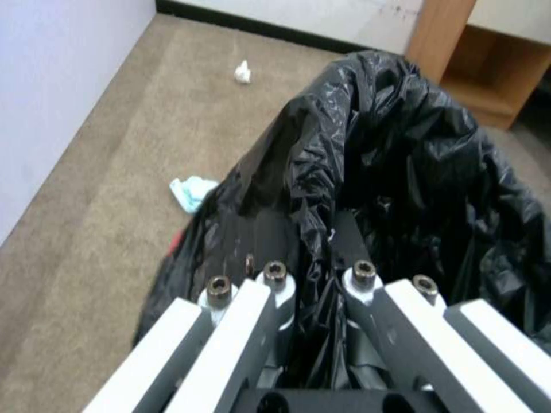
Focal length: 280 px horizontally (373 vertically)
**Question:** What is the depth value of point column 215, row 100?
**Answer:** 0.96 m

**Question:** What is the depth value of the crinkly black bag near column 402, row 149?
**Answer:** 0.19 m

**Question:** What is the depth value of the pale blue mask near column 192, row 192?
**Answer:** 0.67 m

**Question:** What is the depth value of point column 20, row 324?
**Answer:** 0.48 m

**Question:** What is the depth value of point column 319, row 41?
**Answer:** 1.34 m

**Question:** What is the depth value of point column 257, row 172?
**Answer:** 0.15 m

